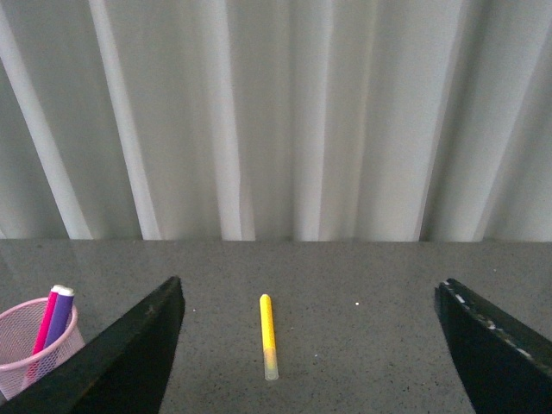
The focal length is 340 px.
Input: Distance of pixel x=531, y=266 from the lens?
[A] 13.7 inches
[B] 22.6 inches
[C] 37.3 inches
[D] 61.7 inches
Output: [B] 22.6 inches
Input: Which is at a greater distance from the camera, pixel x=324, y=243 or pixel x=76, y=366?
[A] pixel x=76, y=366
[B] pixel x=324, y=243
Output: [B] pixel x=324, y=243
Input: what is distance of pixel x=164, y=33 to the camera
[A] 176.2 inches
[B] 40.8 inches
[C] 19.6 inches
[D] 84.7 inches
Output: [C] 19.6 inches
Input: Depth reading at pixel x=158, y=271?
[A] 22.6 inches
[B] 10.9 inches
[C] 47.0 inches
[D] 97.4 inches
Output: [A] 22.6 inches
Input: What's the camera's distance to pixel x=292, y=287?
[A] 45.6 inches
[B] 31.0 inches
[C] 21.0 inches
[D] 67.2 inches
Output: [C] 21.0 inches
